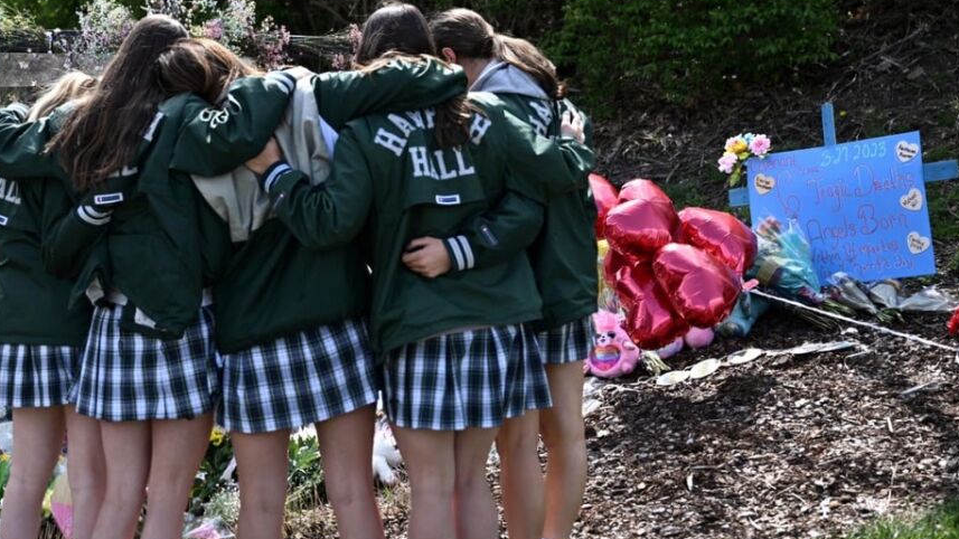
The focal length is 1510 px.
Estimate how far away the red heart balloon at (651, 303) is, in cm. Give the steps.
Edges: (620, 267), (669, 345)
Real size ≈ 34.6 cm
Size in pixels = √((669 - 620)² + (345 - 267)²) = 92 px
Depth = focal length · real size / size in pixels = 1510 · 34.6 / 92 = 567.9 cm
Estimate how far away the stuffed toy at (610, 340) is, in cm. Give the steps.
Edges: (607, 310), (607, 379)
Real size ≈ 27.2 cm
Size in pixels = 379 - 310 = 69 px
Depth = focal length · real size / size in pixels = 1510 · 27.2 / 69 = 595.2 cm
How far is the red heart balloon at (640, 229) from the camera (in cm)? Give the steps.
Edges: (604, 231), (674, 232)
Real size ≈ 26.6 cm
Size in pixels = √((674 - 604)² + (232 - 231)²) = 70 px
Depth = focal length · real size / size in pixels = 1510 · 26.6 / 70 = 573.8 cm
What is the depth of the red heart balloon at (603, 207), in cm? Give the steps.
Edges: (595, 173), (603, 238)
Real size ≈ 26.4 cm
Size in pixels = √((603 - 595)² + (238 - 173)²) = 65 px
Depth = focal length · real size / size in pixels = 1510 · 26.4 / 65 = 613.3 cm
